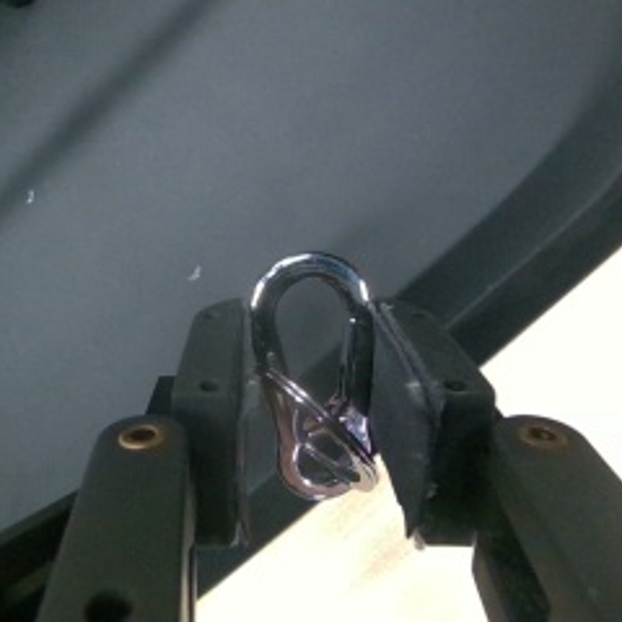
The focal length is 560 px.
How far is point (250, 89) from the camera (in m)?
0.146
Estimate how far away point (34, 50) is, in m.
0.144
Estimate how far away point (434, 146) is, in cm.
14.8
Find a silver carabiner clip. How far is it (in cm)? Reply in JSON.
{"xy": [327, 449], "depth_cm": 10.8}
